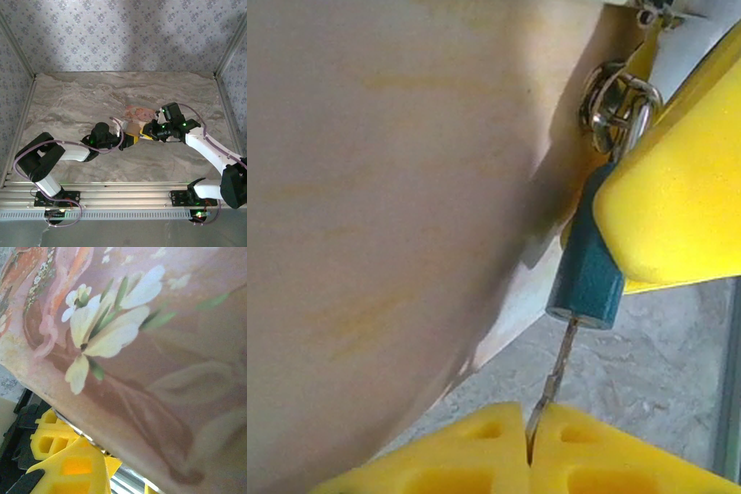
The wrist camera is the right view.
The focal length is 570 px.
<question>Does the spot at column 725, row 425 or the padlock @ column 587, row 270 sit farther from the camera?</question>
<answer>The spot at column 725, row 425</answer>
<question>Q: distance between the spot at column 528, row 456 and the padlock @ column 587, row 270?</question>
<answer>~26mm</answer>
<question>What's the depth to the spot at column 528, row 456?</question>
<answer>~75mm</answer>
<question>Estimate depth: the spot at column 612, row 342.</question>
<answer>~337mm</answer>
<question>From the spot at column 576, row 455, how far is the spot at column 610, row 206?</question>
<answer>~33mm</answer>
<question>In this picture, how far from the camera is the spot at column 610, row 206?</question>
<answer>~75mm</answer>
